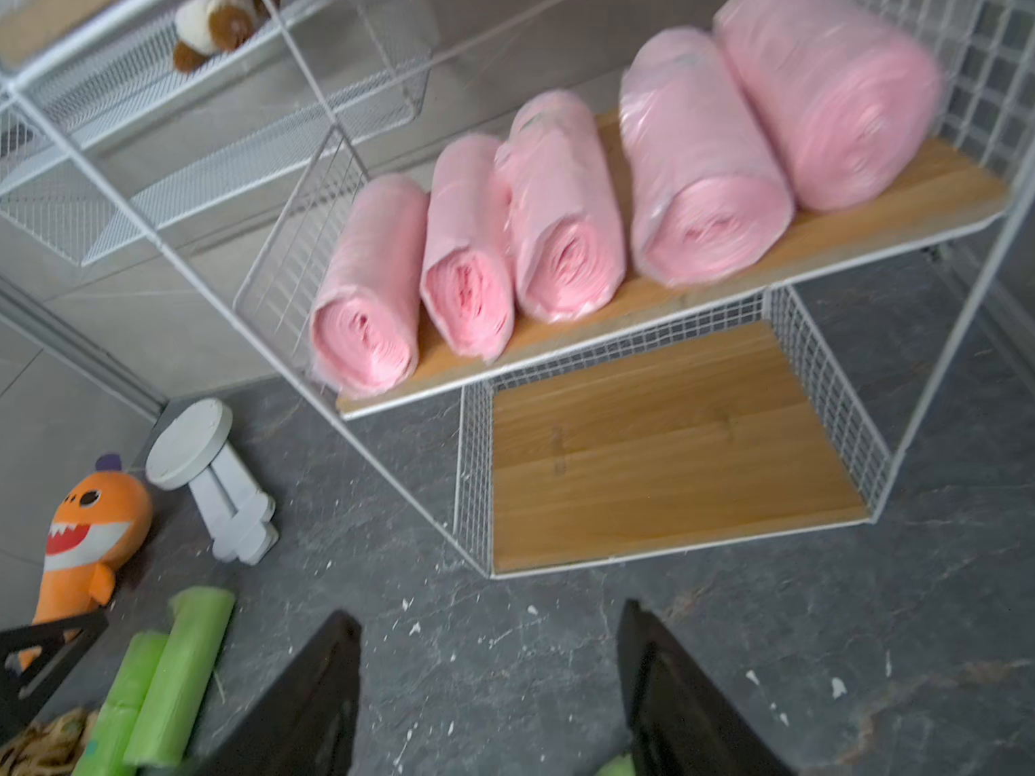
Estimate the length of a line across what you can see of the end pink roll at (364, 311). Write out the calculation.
Real size ≈ 11.9 cm
Opposite edges: (359, 397), (374, 179)
Size in the image = √((374 − 359)² + (397 − 179)²) = 219 px
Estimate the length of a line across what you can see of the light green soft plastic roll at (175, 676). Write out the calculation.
Real size ≈ 4.7 cm
Opposite edges: (157, 671), (206, 686)
Size in the image = √((206 − 157)² + (686 − 671)²) = 51 px
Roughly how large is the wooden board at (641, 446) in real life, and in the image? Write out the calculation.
Real size ≈ 28.5 cm
Opposite edges: (494, 468), (819, 420)
Size in the image = √((819 − 494)² + (468 − 420)²) = 329 px
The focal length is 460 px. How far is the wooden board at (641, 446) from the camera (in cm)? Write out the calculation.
Distance = focal length × real size / size in the image = 460 × 28.5 / 329 = 39.8 cm
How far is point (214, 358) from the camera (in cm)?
79.3
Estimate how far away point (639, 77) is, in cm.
22.1
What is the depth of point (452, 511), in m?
0.461
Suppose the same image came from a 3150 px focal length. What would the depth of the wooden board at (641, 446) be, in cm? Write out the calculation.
Distance = focal length × real size / size in the image = 3150 × 28.5 / 329 = 272.9 cm
